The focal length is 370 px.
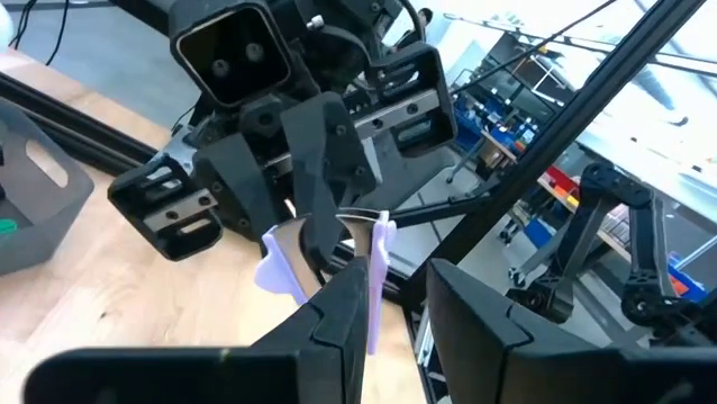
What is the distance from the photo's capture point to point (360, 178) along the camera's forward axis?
19.3 cm

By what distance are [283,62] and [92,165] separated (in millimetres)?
386

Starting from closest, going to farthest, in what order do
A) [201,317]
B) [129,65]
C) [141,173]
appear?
[141,173] → [201,317] → [129,65]

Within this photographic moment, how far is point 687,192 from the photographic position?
3912mm

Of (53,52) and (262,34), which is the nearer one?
(262,34)

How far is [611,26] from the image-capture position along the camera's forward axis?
391.6 cm

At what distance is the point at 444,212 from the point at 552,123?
18.7 cm

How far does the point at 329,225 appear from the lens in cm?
14.3

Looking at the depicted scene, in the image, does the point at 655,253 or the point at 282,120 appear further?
the point at 655,253

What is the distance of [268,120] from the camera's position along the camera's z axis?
18.6 cm

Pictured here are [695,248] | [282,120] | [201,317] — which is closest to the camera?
[282,120]

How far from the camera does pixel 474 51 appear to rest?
4761 millimetres

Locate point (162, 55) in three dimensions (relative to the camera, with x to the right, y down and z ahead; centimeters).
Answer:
(-160.9, -119.9, 298.7)

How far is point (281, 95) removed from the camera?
0.192 m

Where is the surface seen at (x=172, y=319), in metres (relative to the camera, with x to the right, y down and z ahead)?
(-0.181, 0.114, 0.352)

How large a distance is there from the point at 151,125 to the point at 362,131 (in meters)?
0.518

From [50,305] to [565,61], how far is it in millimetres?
5287

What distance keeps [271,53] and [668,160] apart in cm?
533.6

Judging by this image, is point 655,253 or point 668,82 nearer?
point 655,253

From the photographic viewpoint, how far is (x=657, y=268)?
0.576 m

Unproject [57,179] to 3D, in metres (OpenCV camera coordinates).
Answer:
(-0.269, -0.020, 0.325)

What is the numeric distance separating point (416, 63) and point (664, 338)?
0.644 metres

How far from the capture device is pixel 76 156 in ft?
1.432
